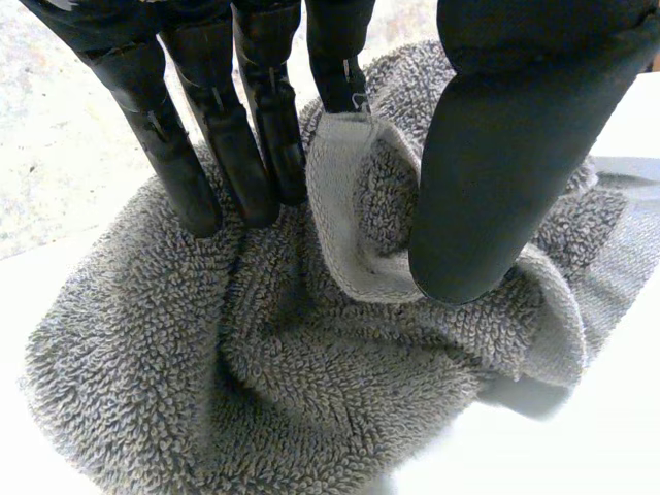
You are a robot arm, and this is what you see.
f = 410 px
What's the z-distance of point (37, 278) from the camera in centimeters? Answer in JSON.
=> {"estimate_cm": 42.8}
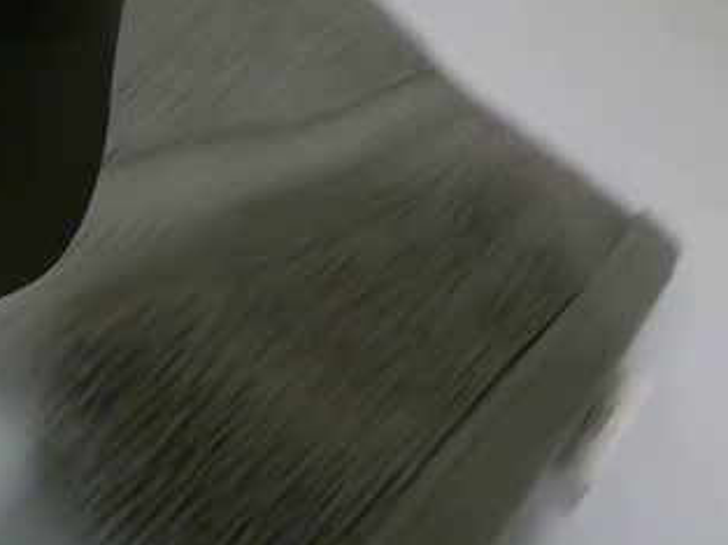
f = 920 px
What's the z-distance of point (715, 280) from the camera in centimeters? Answer in JSON.
=> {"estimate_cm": 31.1}
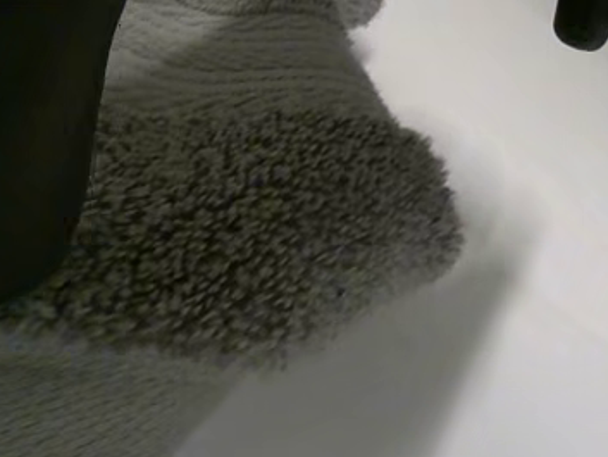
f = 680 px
What's the z-distance of point (440, 381) from the camera in centimeters? Answer in JSON.
=> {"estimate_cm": 15.0}
